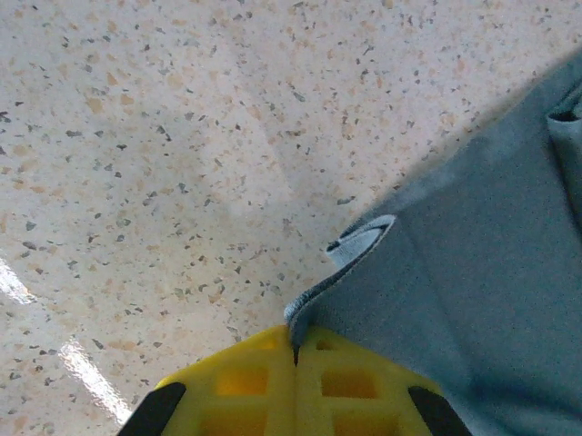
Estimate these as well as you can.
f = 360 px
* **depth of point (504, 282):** 16.9 centimeters
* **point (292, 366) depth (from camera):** 7.0 centimeters
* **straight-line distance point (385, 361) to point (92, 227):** 9.1 centimeters
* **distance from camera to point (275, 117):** 12.0 centimeters
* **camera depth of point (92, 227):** 10.7 centimeters
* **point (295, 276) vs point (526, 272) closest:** point (295, 276)
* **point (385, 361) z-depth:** 7.2 centimeters
